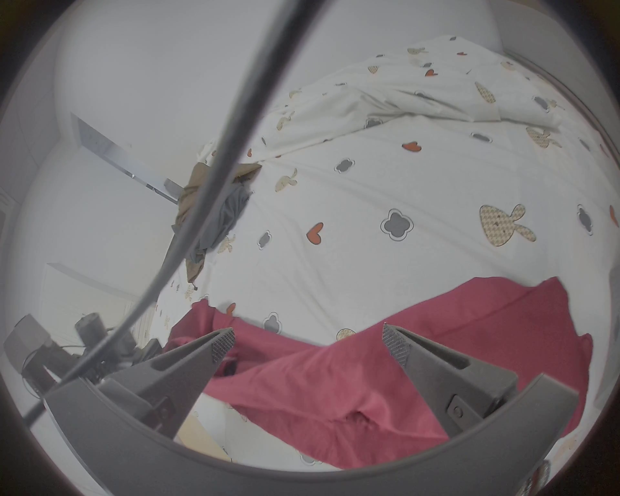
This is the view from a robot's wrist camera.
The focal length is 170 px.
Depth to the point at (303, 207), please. 35.1 centimeters.
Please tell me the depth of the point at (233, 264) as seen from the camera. 41.6 centimeters.
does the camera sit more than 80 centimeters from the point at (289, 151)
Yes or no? No.
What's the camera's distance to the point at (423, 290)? 17.3 centimeters.
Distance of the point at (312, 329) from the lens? 23.2 centimeters.
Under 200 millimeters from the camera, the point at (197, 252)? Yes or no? No.
